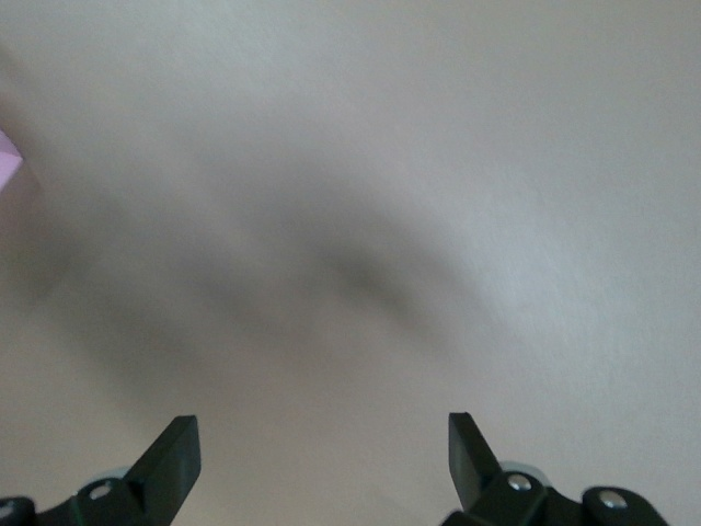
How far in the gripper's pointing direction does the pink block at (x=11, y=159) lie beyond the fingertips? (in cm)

Roughly 22.1 centimeters.

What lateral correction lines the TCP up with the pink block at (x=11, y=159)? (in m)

0.284 meters left.

